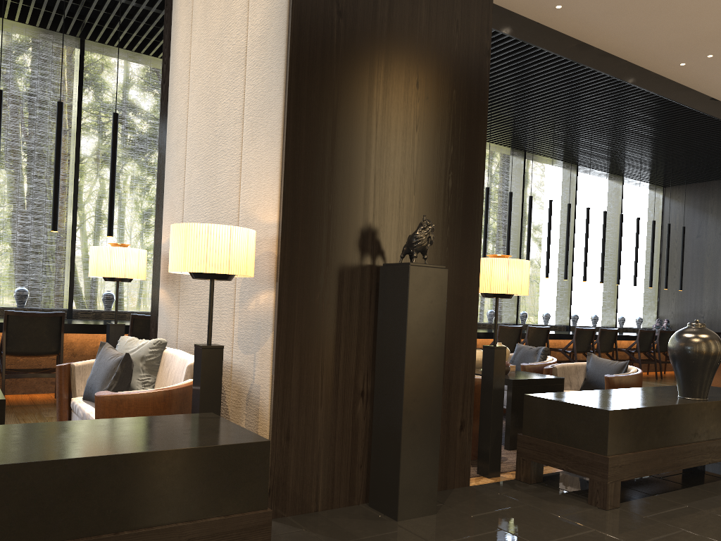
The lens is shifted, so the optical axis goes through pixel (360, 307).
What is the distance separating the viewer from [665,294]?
13.8 m

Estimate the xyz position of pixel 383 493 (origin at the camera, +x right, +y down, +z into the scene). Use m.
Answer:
(0.11, 0.90, 3.01)

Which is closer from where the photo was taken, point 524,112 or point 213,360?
point 213,360

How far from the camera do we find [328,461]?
3.03 metres

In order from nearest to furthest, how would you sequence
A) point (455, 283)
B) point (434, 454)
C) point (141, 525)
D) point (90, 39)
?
1. point (141, 525)
2. point (434, 454)
3. point (455, 283)
4. point (90, 39)

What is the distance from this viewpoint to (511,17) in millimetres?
6592

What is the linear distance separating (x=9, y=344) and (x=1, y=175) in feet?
50.5

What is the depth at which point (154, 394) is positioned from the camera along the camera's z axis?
9.46ft

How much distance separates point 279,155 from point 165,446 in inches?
59.8

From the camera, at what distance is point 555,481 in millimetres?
3732

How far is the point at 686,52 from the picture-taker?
24.3ft

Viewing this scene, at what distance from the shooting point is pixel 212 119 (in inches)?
147

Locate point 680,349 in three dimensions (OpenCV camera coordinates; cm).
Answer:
(197, 26, 383)

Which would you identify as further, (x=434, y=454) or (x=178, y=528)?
(x=434, y=454)

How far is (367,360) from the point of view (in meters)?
3.13

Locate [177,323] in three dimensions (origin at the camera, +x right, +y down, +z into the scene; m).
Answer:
(-1.22, 0.11, 4.16)

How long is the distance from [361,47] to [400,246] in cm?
100

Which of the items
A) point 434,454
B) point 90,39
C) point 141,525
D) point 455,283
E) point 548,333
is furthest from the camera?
point 548,333

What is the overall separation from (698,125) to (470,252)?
7746 mm

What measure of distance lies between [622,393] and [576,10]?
4.48 metres

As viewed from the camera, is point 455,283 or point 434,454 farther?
point 455,283

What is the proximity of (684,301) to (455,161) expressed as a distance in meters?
11.9

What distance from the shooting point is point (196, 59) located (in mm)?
4020
